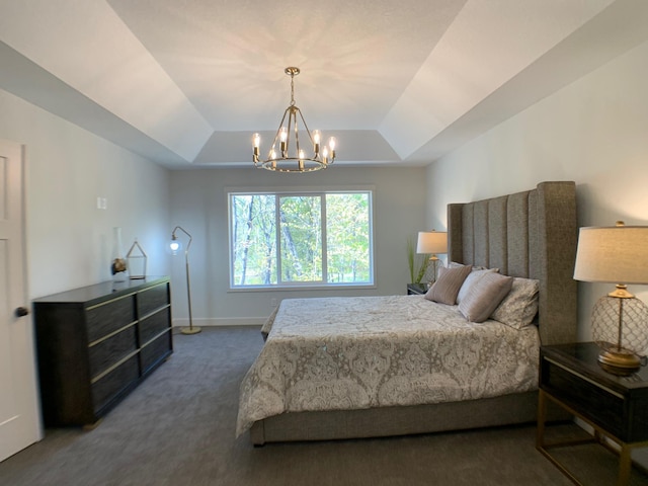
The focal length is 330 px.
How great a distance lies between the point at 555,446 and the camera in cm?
206

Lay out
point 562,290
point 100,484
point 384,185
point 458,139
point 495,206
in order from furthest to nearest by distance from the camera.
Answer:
point 384,185 → point 458,139 → point 495,206 → point 562,290 → point 100,484

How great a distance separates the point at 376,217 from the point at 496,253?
7.45ft

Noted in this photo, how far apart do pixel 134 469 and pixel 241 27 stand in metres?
2.85

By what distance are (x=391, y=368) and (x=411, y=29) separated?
7.42ft

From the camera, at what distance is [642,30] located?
66.9 inches

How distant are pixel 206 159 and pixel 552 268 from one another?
4.11 meters

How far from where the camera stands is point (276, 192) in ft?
16.3

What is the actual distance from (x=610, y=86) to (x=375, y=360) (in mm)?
2237

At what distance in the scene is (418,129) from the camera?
142 inches

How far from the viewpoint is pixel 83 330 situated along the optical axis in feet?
7.77

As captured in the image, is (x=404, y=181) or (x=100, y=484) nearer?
(x=100, y=484)

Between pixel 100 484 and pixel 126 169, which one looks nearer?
pixel 100 484

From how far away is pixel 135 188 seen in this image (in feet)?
13.0

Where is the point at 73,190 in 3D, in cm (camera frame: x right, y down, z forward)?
(-219, -46, 288)

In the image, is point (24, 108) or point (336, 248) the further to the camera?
point (336, 248)

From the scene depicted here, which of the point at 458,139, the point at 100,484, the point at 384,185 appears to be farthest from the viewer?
the point at 384,185

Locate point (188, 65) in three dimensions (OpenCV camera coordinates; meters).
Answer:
(-1.08, -1.42, 2.63)

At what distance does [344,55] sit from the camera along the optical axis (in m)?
2.51

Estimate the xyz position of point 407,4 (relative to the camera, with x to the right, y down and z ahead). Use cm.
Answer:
(50, -143, 198)

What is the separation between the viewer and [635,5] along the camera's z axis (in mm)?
1497

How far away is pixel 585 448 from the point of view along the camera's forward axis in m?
2.07

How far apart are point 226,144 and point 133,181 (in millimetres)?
1228
